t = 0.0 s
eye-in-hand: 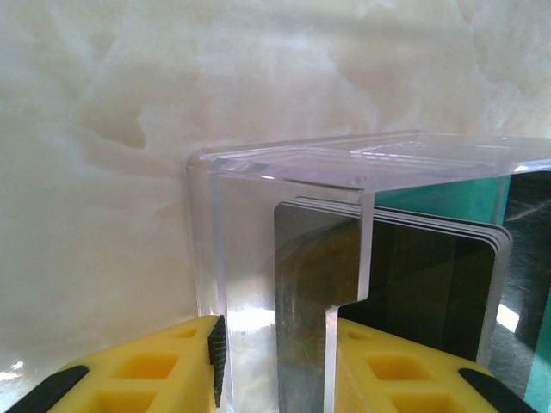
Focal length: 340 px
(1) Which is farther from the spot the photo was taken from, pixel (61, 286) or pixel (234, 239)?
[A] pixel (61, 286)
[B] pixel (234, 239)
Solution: B
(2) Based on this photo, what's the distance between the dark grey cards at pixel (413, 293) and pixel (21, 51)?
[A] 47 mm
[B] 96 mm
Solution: B
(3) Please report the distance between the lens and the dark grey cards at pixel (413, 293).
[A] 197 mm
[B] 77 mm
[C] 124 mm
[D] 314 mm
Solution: B
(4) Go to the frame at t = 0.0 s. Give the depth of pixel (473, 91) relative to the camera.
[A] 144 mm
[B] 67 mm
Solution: A
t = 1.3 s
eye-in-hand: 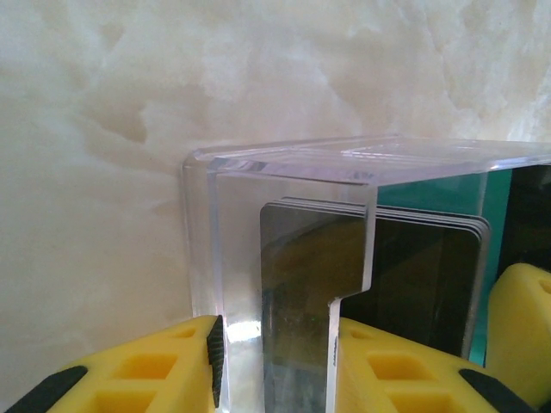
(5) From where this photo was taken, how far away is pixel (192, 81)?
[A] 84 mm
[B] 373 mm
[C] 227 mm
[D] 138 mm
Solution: A
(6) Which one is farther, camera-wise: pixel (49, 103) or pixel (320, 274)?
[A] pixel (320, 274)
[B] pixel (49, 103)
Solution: A
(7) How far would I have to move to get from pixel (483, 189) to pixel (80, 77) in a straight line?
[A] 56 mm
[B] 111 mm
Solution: B
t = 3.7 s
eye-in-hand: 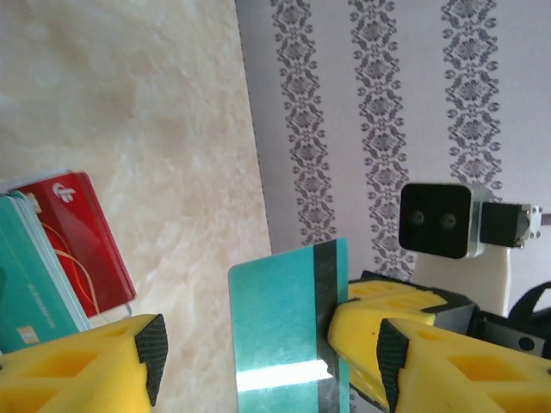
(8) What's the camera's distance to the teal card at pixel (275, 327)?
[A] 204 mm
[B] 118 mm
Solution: B
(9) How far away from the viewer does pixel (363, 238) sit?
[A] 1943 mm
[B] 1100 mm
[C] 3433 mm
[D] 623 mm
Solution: D
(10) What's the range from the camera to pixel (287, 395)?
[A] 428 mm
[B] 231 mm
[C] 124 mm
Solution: C
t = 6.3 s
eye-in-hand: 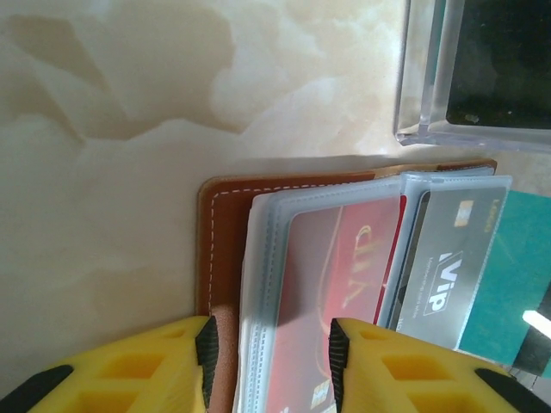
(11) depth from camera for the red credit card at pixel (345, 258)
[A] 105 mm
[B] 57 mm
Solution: A
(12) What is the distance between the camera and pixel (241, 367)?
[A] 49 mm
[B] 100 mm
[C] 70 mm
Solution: B
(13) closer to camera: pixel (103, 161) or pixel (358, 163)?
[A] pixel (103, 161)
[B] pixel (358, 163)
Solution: A
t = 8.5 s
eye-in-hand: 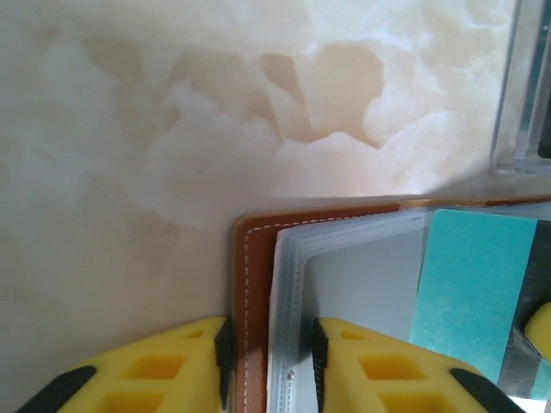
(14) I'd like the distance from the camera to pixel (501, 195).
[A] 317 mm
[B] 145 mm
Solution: B
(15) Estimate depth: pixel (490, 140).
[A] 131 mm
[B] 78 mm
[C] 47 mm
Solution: A
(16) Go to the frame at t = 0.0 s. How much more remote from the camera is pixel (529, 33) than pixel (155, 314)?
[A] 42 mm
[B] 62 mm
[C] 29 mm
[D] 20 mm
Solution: B
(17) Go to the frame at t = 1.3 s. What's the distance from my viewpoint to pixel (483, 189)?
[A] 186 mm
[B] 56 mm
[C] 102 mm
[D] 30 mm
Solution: C
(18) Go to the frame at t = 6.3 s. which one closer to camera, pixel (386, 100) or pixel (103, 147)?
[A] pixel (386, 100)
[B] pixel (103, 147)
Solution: B
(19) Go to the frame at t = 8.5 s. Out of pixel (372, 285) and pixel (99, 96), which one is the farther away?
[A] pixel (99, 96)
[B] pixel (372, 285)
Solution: B
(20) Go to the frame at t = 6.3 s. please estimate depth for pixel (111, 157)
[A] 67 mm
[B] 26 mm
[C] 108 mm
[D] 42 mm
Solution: A
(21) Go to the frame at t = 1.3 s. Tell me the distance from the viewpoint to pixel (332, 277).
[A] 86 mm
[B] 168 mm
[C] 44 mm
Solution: A
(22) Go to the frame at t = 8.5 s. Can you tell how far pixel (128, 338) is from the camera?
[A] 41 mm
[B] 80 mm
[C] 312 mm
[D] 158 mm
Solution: B
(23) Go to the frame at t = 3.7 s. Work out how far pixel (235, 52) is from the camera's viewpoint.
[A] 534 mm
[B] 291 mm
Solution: A
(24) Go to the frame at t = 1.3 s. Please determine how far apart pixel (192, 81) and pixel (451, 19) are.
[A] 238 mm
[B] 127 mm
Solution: B
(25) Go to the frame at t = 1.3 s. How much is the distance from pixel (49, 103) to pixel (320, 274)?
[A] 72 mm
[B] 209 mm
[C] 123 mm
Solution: A
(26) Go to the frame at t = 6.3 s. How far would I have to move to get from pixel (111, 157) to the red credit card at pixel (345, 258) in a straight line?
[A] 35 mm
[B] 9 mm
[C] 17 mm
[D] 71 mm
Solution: D
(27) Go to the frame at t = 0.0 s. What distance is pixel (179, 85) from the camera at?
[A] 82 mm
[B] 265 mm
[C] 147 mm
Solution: A
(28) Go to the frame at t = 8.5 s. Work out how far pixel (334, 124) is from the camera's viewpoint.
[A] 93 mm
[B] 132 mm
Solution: A
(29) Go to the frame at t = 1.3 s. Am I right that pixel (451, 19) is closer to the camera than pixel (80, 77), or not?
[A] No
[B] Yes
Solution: A
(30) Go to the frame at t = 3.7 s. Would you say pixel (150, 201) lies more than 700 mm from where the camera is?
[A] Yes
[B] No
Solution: B
